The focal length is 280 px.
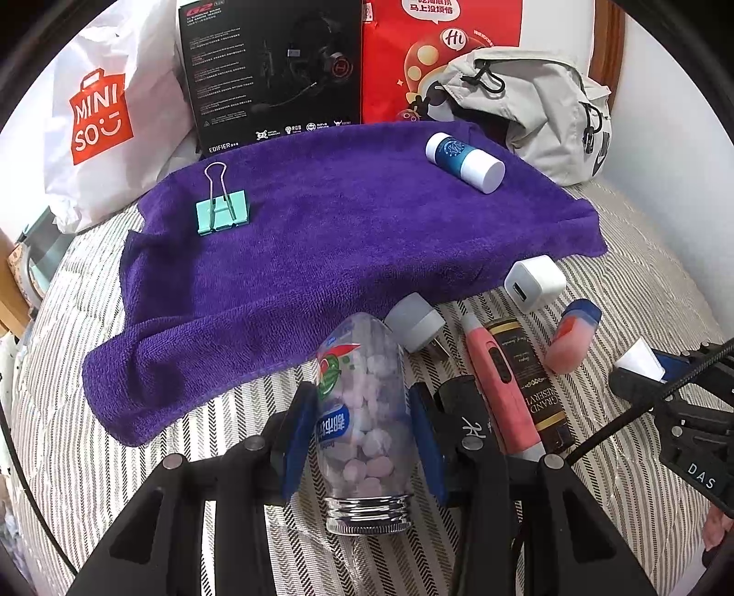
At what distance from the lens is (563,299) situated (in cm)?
16.1

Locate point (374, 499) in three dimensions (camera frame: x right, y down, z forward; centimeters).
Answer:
(0.4, 5.8, 7.7)

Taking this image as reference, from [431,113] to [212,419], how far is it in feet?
1.293

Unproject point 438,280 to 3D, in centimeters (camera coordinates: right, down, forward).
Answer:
(3.7, -1.9, 13.4)

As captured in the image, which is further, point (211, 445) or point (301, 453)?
point (211, 445)

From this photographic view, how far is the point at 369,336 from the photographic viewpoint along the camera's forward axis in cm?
9.8

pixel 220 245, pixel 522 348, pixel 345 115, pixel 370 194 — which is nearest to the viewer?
pixel 522 348

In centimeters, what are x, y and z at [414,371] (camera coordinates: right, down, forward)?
(2.5, 2.6, 13.3)

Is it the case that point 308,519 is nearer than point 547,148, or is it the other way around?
point 308,519

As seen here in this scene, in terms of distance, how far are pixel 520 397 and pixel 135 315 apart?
190mm

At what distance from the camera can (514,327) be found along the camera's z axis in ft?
0.450

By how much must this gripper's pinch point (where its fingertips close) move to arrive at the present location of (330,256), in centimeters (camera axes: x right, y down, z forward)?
(-1.9, -7.3, 4.1)

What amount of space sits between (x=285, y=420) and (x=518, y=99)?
0.357 m

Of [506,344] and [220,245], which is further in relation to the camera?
[220,245]

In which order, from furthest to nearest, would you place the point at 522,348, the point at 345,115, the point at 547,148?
the point at 345,115 → the point at 547,148 → the point at 522,348

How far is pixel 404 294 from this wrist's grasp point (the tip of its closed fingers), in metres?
0.050

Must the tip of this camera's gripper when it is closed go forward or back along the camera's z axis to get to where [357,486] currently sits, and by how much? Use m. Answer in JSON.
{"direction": "back", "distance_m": 0.051}

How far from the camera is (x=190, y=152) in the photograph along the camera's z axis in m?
0.263

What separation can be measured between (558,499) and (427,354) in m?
0.098

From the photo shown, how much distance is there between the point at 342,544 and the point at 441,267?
0.131m

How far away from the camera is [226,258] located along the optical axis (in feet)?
0.565

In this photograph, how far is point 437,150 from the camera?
23.0 centimetres

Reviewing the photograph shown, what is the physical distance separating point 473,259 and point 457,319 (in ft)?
0.116

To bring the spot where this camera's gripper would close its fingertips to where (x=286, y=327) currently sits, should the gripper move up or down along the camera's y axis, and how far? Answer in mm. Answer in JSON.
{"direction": "up", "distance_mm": 31}

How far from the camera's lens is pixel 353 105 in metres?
0.282

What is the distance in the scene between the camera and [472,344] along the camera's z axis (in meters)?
0.132

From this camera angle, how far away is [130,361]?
90 mm
